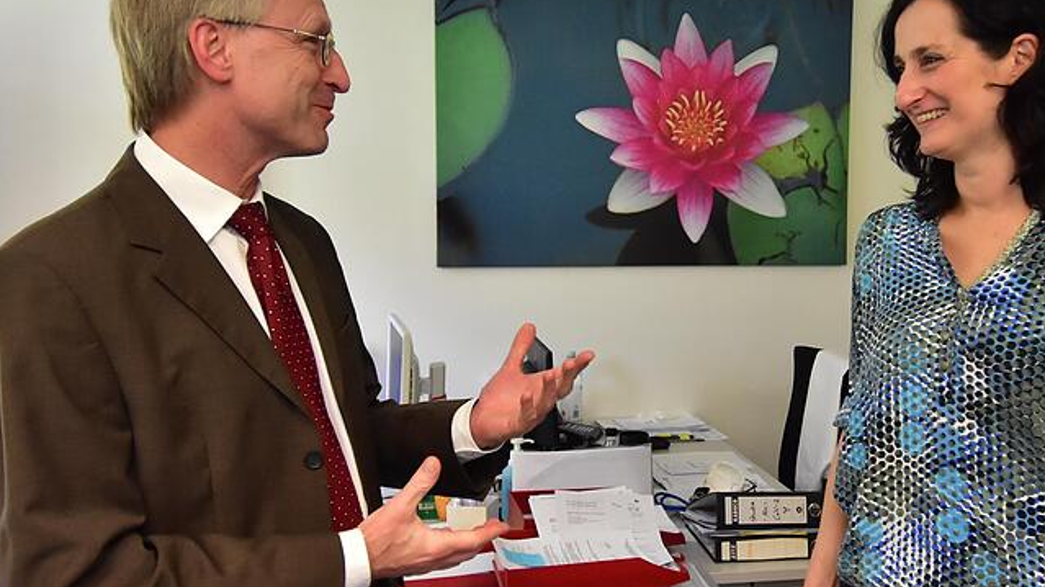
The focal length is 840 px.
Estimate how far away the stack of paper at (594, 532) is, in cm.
179.4
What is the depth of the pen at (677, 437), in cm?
292.4
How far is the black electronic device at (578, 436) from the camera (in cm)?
259.8
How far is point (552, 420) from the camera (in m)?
2.418
